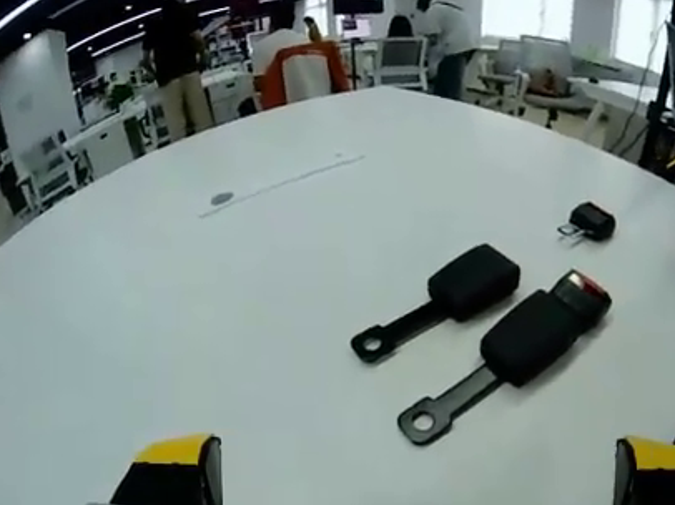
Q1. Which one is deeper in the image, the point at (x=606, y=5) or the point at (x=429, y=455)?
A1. the point at (x=606, y=5)

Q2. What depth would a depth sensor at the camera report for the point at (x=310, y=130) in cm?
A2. 73.1 cm

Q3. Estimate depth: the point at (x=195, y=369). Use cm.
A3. 26.1 cm

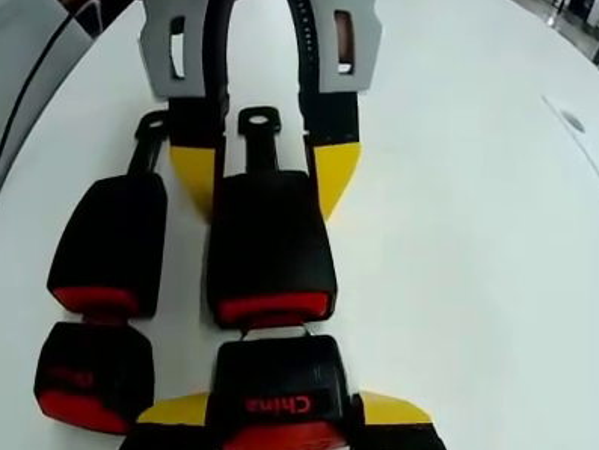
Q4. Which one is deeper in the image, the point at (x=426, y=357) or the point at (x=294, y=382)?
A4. the point at (x=426, y=357)

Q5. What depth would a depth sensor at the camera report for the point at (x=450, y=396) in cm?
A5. 12.5 cm

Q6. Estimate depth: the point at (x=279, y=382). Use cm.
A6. 10.3 cm

